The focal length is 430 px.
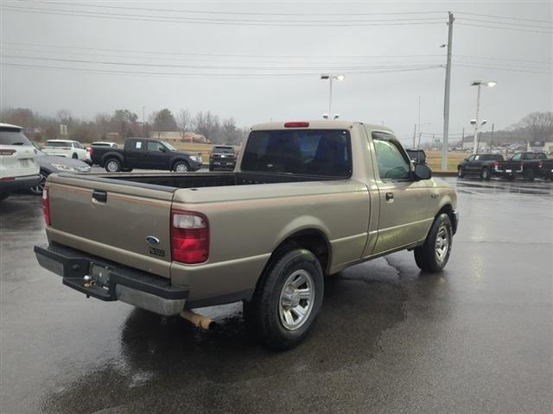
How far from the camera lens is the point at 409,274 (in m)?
5.92

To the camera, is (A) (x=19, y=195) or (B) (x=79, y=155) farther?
(B) (x=79, y=155)

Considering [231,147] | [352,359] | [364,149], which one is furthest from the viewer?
[231,147]

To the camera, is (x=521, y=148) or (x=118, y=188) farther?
(x=521, y=148)

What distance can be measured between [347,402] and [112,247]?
204 centimetres

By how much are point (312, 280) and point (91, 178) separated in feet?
6.83

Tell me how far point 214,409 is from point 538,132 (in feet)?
299

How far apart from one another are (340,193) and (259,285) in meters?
1.14

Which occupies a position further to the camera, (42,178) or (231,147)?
(231,147)

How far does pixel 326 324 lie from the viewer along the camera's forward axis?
4.15m

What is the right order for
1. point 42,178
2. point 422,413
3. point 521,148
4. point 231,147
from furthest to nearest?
point 521,148
point 231,147
point 42,178
point 422,413

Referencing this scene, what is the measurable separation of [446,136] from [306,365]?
2805 centimetres

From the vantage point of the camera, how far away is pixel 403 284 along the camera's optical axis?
5.48 m

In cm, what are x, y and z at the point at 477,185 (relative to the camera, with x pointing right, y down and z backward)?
(1062, -112, -2269)

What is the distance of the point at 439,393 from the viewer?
3010 millimetres

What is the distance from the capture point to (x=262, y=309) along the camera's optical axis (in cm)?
332

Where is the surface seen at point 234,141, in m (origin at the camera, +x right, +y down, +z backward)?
(-7.39, -11.65, -75.62)

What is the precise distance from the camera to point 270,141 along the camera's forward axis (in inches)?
201

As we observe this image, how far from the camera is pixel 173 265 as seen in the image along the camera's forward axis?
2867 mm

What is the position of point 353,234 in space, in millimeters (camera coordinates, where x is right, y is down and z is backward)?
(741, 261, -4113)

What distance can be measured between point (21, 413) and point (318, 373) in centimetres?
200

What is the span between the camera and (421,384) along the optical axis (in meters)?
3.13

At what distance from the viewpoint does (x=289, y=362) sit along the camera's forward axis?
3.40 meters
